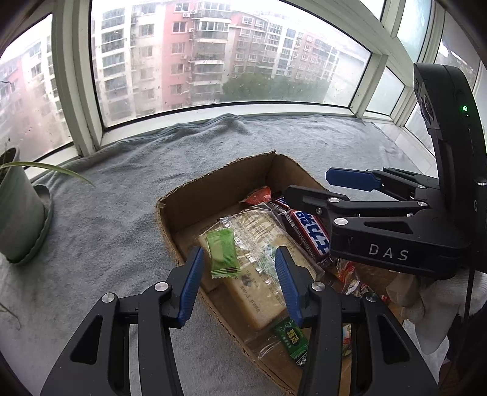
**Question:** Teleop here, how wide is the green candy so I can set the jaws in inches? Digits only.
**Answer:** 0.9

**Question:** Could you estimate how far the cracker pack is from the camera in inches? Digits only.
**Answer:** 5.9

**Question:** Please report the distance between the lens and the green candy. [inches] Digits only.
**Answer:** 6.2

